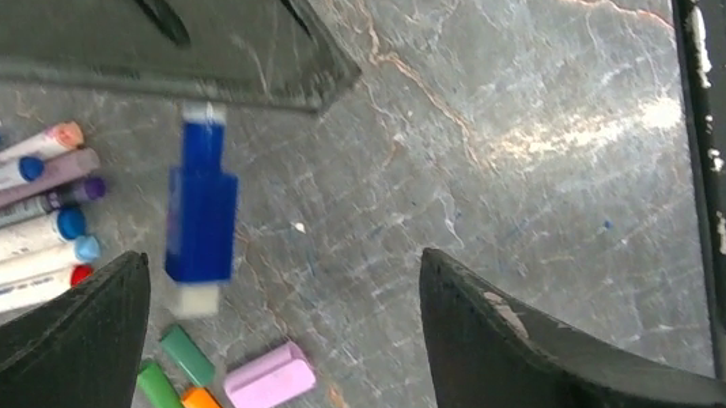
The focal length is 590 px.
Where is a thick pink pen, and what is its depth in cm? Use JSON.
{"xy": [79, 162], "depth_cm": 26.0}
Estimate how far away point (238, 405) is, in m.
0.269
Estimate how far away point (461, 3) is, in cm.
23.0
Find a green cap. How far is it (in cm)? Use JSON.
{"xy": [178, 346], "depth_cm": 27.8}
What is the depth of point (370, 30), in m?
0.238
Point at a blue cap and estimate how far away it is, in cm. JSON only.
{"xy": [71, 219], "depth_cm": 26.7}
